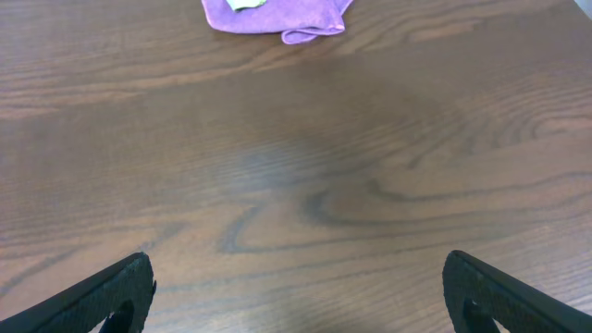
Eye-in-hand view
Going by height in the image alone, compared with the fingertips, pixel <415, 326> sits lower.
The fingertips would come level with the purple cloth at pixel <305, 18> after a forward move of 35 centimetres.
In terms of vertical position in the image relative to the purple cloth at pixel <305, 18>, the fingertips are further down.
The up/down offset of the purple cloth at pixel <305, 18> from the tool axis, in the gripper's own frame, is 8 centimetres up.
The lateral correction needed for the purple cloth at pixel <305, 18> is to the right.
